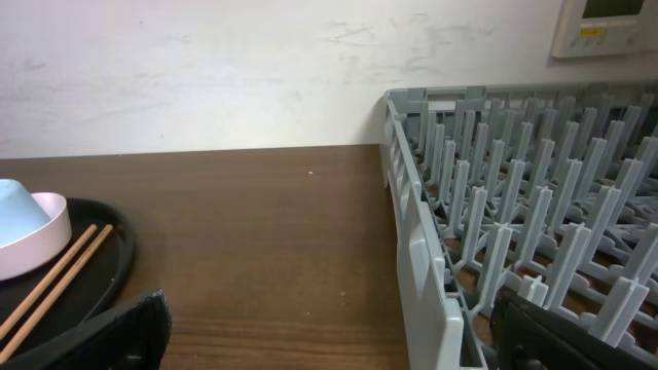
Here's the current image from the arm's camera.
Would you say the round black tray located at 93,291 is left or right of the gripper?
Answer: Left
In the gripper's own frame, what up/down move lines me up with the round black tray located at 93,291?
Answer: Down 164 mm
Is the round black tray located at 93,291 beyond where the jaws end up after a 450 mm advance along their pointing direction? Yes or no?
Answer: No
